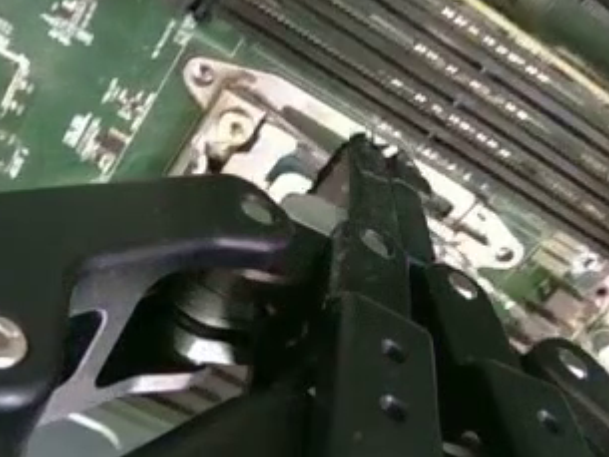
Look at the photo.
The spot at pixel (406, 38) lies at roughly 0.18 m from the camera.
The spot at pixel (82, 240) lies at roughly 0.09 m from the camera.
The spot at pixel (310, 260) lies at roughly 0.12 m from the camera.
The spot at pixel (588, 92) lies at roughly 0.19 m from the camera.
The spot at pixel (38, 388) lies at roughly 0.07 m from the camera.
